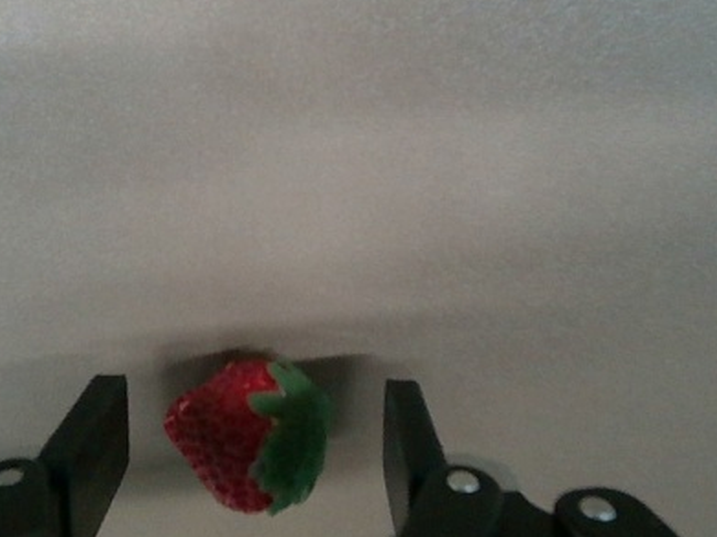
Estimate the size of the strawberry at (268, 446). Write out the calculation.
True size ≈ 3.2 cm
Endpoints: (216, 375), (305, 496)
Size in pixels = √((305 − 216)² + (496 − 375)²) = 150 px
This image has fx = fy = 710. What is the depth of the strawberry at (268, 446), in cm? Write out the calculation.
Distance from the camera = focal length × true size / size in pixels = 710 × 3.2 / 150 = 15.1 cm
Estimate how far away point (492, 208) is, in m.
0.154
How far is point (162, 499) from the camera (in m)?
0.171
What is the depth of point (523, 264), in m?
0.158
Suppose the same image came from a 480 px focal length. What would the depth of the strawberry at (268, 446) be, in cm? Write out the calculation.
Distance from the camera = focal length × true size / size in pixels = 480 × 3.2 / 150 = 10.2 cm
